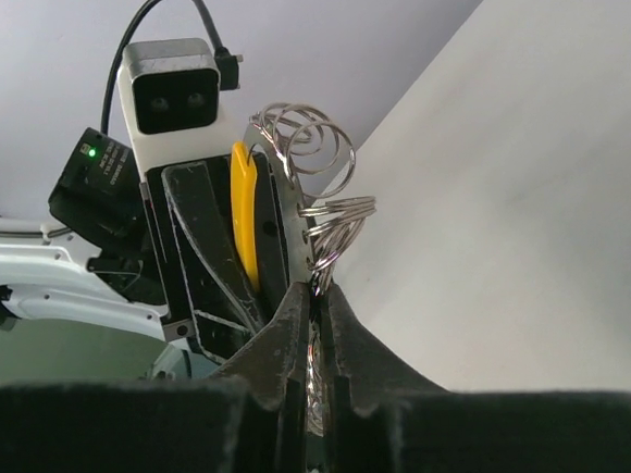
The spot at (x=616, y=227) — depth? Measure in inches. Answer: 13.1 inches
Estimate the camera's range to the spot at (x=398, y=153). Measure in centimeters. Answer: 60.5 centimeters
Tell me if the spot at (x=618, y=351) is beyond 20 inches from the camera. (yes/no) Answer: no
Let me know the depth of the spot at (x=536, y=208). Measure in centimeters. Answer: 39.7 centimeters
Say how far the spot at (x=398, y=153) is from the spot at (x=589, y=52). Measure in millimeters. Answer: 240 millimeters
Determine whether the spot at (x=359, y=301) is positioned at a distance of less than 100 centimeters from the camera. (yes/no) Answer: yes
